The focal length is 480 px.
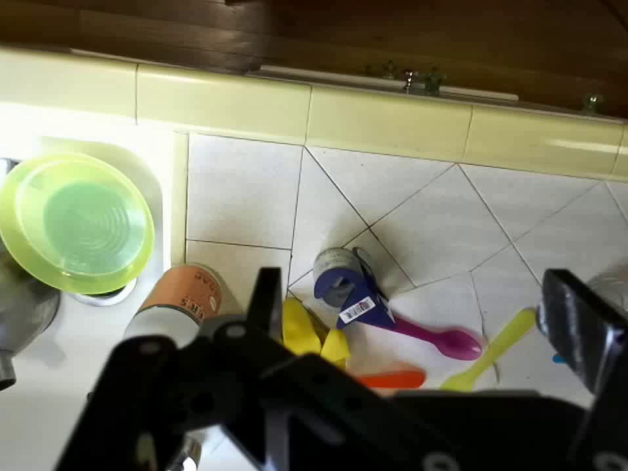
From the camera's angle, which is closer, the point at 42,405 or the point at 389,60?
the point at 42,405

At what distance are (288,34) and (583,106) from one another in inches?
32.74

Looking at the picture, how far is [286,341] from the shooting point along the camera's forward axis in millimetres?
477

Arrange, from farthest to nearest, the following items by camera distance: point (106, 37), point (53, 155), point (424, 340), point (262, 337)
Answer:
point (106, 37)
point (424, 340)
point (53, 155)
point (262, 337)

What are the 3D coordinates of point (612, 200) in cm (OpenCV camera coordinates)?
(30.2, -3.5, 48.4)

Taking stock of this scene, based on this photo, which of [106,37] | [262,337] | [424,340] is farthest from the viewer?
[106,37]

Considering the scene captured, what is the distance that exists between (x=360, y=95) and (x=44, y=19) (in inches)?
43.96

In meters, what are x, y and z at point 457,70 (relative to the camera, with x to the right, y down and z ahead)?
(0.384, -0.441, 1.284)

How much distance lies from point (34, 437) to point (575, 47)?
1454 millimetres

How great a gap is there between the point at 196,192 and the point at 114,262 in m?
0.137

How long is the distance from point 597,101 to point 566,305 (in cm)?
137.6

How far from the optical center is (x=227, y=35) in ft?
4.039

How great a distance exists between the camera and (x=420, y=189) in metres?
0.472

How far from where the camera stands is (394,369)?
0.538m

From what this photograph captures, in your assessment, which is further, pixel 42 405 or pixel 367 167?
pixel 42 405

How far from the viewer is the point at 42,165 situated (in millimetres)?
467

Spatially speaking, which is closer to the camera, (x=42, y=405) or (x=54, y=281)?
(x=54, y=281)

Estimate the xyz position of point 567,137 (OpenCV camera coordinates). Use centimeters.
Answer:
(24.3, -9.4, 45.8)

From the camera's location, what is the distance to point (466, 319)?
0.525 meters

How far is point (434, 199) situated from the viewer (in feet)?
1.561

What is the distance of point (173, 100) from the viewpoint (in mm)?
435

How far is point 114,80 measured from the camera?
0.428 meters

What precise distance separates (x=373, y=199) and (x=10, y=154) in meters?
0.357
